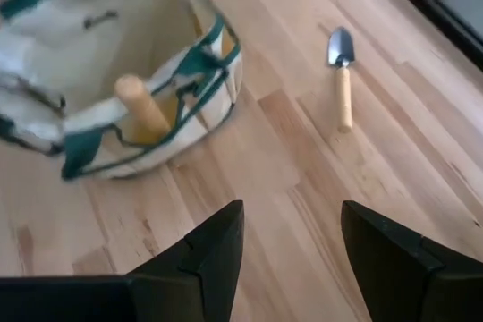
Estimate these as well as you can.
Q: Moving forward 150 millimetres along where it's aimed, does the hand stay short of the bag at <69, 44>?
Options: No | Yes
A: Yes
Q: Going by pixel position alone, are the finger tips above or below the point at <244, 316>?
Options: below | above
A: above
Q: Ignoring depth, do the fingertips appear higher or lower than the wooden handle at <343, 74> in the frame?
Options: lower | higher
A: lower
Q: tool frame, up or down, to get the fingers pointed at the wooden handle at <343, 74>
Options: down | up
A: up
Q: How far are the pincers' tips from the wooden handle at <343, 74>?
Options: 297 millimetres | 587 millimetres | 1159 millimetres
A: 297 millimetres
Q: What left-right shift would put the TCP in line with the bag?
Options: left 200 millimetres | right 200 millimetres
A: left 200 millimetres
